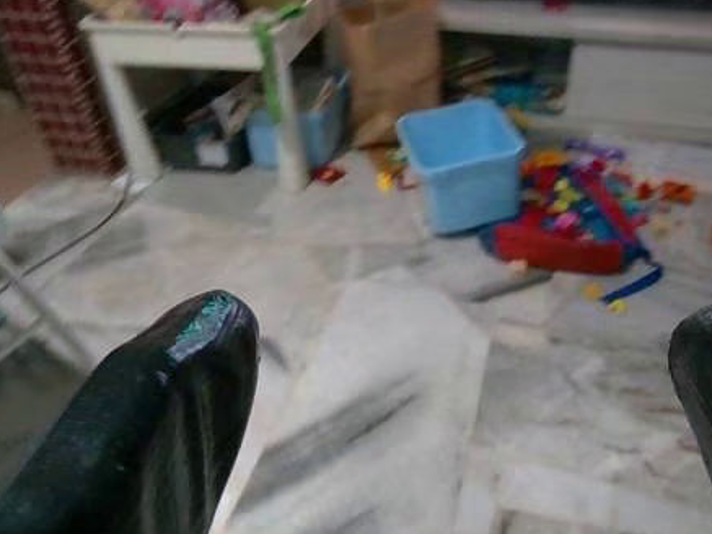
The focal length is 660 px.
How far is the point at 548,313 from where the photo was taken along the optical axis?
124.3cm

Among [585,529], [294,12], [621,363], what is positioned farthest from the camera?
[294,12]

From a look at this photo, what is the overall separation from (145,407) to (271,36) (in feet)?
4.800

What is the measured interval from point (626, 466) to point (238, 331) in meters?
1.018

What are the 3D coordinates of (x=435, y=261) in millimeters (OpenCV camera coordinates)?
(169, -12, 1392)

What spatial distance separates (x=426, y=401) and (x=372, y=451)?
0.132 m

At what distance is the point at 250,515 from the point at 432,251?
68.2 cm

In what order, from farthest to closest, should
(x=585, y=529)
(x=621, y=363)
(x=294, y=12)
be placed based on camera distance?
(x=294, y=12)
(x=621, y=363)
(x=585, y=529)

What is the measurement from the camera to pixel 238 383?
0.308 feet

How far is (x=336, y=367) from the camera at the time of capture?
1.180 meters

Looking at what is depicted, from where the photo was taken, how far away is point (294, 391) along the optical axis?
1144 millimetres

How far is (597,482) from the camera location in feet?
3.124

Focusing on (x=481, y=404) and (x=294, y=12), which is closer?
(x=481, y=404)

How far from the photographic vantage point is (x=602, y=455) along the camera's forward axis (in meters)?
0.988

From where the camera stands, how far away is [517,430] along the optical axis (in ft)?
3.404

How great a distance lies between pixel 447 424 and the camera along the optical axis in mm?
1061

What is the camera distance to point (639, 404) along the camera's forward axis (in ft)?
3.464

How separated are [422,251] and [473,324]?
24.9cm

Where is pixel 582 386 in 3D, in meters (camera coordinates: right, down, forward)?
(0.386, 0.204, 1.097)

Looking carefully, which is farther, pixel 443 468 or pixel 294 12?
pixel 294 12

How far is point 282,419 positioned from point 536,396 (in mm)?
424

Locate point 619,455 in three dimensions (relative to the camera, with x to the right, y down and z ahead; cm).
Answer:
(40.7, 29.0, 98.5)
